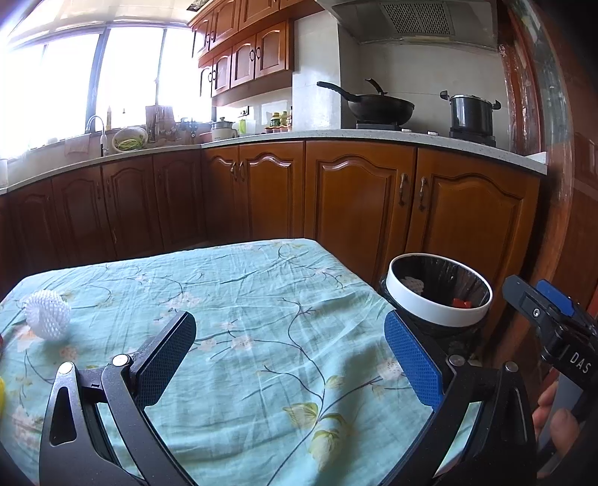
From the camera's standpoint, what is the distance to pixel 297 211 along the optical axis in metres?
0.996

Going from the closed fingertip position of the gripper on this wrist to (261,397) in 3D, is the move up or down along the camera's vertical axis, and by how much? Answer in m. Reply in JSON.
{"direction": "down", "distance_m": 0.103}

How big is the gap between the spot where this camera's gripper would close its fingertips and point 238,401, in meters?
0.121

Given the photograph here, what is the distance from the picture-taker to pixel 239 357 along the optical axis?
22.2cm

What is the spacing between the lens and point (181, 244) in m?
1.489

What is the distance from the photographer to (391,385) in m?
0.180

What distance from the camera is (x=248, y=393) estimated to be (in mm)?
180

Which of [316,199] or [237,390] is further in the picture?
[316,199]

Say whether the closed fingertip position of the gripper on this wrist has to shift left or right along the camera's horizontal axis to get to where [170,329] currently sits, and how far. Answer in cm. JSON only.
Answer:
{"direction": "left", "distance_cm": 5.0}

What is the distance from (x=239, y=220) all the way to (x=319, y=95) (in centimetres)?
83.8

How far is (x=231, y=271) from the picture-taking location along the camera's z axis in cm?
39.8

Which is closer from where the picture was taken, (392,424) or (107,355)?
(392,424)

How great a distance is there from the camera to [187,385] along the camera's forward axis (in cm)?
17.9

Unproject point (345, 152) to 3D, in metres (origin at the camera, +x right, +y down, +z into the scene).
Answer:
(0.206, -0.334, 0.762)

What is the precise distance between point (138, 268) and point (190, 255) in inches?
4.58

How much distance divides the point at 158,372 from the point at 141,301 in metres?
0.292

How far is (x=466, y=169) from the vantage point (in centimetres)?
50.3

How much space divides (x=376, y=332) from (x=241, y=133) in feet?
4.889

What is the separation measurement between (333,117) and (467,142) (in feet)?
2.415

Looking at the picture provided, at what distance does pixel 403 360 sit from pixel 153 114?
6.464 feet

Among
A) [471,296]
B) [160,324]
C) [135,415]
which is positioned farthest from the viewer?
[471,296]

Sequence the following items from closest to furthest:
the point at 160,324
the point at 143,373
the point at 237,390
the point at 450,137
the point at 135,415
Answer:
the point at 135,415 → the point at 143,373 → the point at 237,390 → the point at 160,324 → the point at 450,137

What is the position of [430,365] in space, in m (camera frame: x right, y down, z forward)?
(0.052, 0.043, 0.063)

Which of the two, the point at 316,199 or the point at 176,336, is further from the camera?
the point at 316,199

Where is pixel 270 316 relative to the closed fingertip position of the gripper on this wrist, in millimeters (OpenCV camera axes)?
(-22, 57, 158)

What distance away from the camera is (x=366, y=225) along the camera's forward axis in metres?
0.798

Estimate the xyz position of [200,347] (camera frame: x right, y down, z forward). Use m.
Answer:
(-0.100, 0.116, 0.231)
